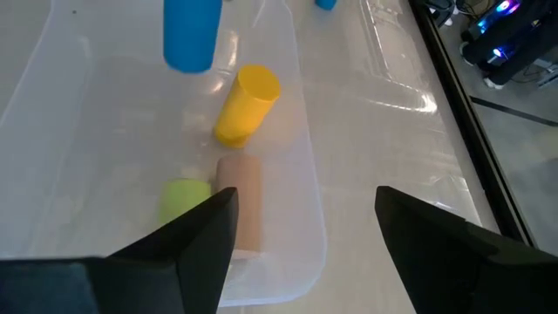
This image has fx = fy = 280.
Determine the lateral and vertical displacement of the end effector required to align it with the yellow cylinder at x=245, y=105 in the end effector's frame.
left 3.1 cm and up 2.4 cm
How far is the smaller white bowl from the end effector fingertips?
not found
